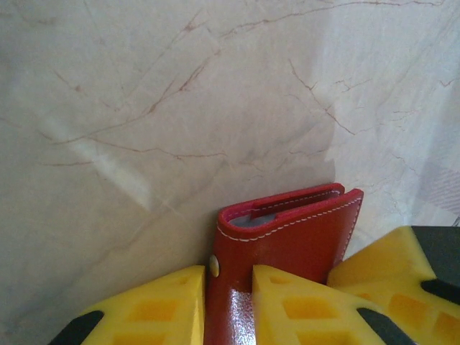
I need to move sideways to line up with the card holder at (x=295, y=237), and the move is 23 millimeters right.
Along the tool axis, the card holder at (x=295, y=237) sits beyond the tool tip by 9 millimeters.
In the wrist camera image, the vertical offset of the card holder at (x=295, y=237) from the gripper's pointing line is 10 millimeters up.
